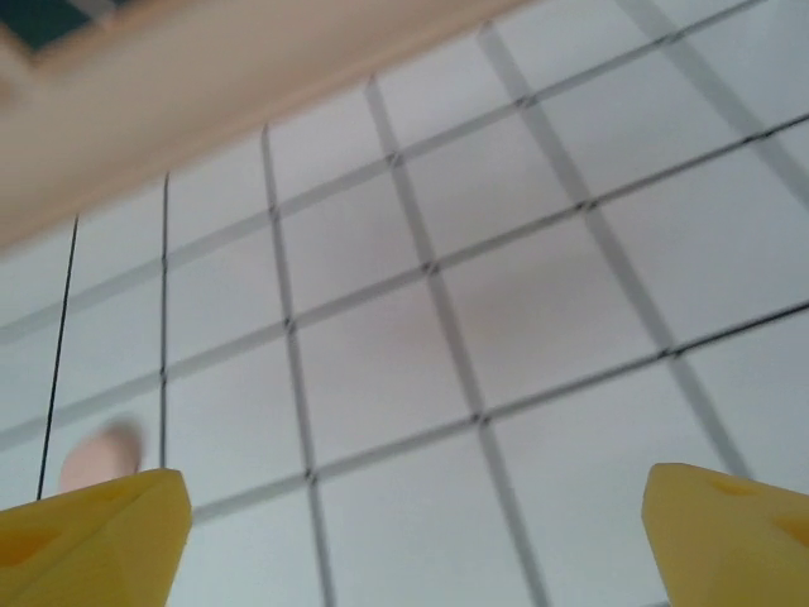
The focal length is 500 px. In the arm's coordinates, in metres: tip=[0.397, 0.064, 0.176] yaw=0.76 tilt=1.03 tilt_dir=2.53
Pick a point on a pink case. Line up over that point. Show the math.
Pink case: pixel (103, 457)
Where the gripper would land: (532, 555)
Error right in the picture ≈ -0.250 m
Error up in the picture ≈ 0.062 m
Picture right, in the arm's axes = (cos(yaw), sin(yaw)) = (cos(0.76), sin(0.76)) = (0.725, 0.689)
Picture up, in the arm's axes = (-sin(yaw), cos(yaw)) = (-0.689, 0.725)
Move = error right × picture right + error up × picture up = -0.250 × (0.725, 0.689) + 0.062 × (-0.689, 0.725) = (-0.224, -0.127) m
Target = tip + move = (0.397, 0.064) + (-0.224, -0.127) = (0.173, -0.063) m
Distance to move = √((-0.224)² + (-0.127)²) = 0.257 m
Lined up before moving (within 0.02 m)? 0.257 ≥ 0.02, so no
